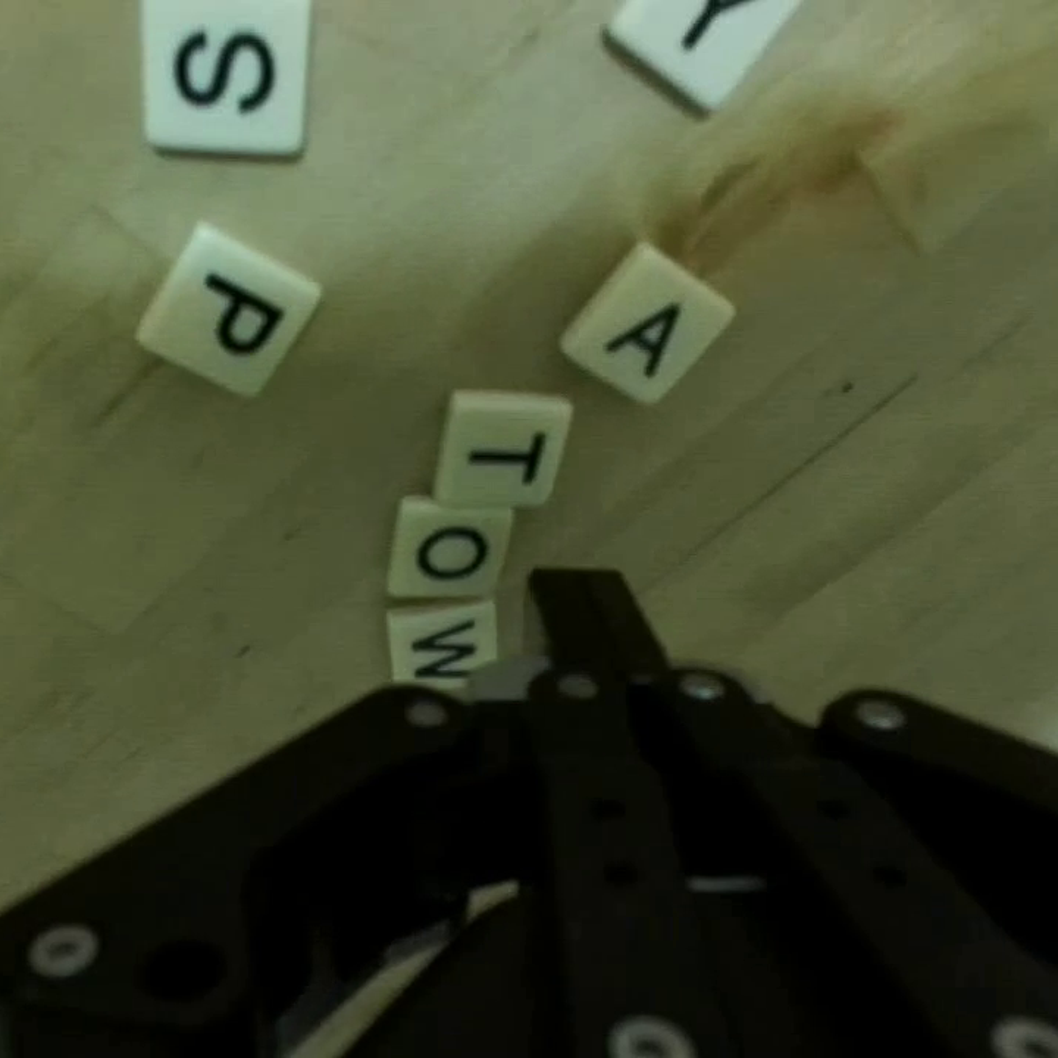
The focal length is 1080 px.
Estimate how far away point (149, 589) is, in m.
0.174
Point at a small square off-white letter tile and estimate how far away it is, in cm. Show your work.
Location: (507, 428)
Edges: (441, 444), (562, 456)
Size in the image = √((562 − 441)² + (456 − 444)²) = 122 px
Real size ≈ 2.0 cm
Depth = focal length × real size ÷ size in the image = 1080 × 2.0 ÷ 122 = 17.7 cm
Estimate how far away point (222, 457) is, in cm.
16.1
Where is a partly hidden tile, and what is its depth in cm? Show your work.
Location: (227, 46)
Edges: (143, 77), (306, 77)
Size in the image = 306 − 143 = 163 px
Real size ≈ 1.9 cm
Depth = focal length × real size ÷ size in the image = 1080 × 1.9 ÷ 163 = 12.6 cm
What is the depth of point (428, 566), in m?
0.179
